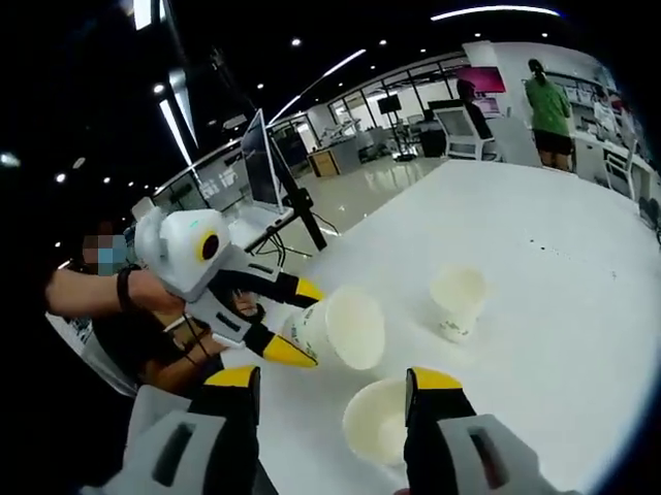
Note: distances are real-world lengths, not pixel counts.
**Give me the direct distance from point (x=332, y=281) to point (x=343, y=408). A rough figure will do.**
About 283 millimetres.

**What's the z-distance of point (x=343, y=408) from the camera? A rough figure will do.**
About 241 millimetres.

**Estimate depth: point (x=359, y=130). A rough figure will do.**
About 4441 millimetres.

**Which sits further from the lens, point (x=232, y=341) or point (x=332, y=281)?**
Point (x=332, y=281).

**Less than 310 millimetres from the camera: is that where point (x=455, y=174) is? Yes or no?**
No.

